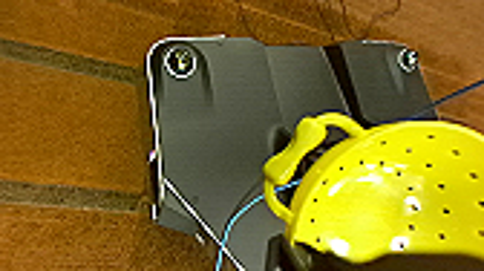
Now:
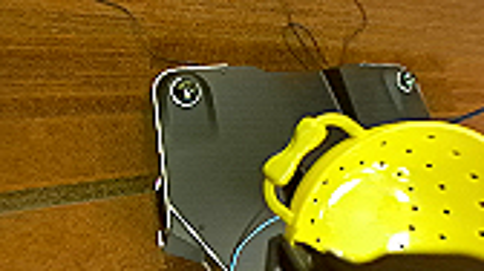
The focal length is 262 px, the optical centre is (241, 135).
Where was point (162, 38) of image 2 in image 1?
out of view
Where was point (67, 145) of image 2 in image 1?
[89, 22]
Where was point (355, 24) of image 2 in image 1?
[388, 6]
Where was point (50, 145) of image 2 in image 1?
[74, 17]
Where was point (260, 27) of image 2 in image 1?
out of view
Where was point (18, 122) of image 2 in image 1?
out of view
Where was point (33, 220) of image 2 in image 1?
[41, 76]
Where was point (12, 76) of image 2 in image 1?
out of view
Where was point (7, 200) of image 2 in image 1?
[23, 51]
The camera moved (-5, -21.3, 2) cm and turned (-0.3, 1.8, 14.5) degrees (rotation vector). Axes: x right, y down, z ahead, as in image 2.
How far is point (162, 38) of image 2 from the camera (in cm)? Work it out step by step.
Match in image 1: out of view, so can't triangulate
Depth by eye ≈ 78.1 cm
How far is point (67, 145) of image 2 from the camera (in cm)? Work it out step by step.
Match in image 1: (89, 22)
Lens distortion: small
With the camera's turn undone = (89, 22) rotated by (0.3, -1.8, -14.5) degrees = (53, 62)
Shift in y = 62 − 145 = -83 px
Pixels from centre = 62 − 135 = -73 px
Depth = (focal length × move down − pixels from centre × move ahead) / shift = (262 × (-21.3) − (-73) × 2) / (-83) = (-5580.6 − (-146)) / (-83) = -5434.6 / (-83) = 65.5 cm
